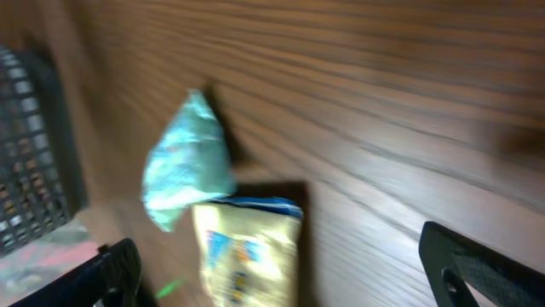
Sideways, where's the long crinkled pouch near (188, 178) compared to the fingertips (centimeters)? Answer: 5.8 to the left
Compute the distance along the gripper's forward axis from the finger tips to the long crinkled pouch near (188, 178). Use centimeters. Number only. Answer: 9.8
